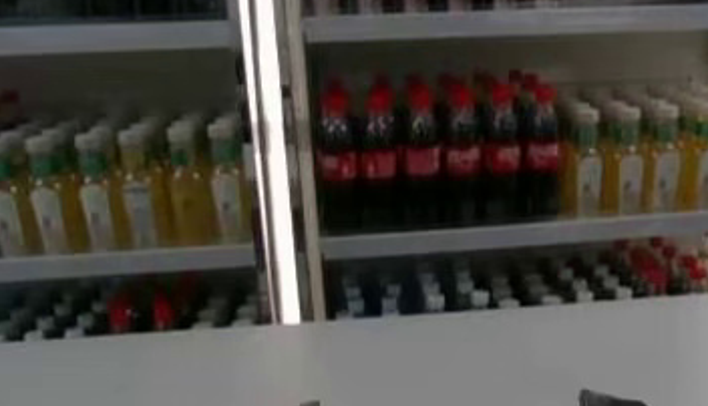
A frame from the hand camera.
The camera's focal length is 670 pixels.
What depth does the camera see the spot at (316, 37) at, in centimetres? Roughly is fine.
around 109 centimetres
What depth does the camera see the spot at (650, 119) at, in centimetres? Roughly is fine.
around 112 centimetres
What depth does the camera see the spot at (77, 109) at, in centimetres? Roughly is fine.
around 145 centimetres
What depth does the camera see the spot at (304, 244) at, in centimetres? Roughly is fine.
around 114 centimetres
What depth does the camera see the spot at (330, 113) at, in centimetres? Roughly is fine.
around 113 centimetres
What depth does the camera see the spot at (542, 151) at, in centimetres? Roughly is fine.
around 113 centimetres
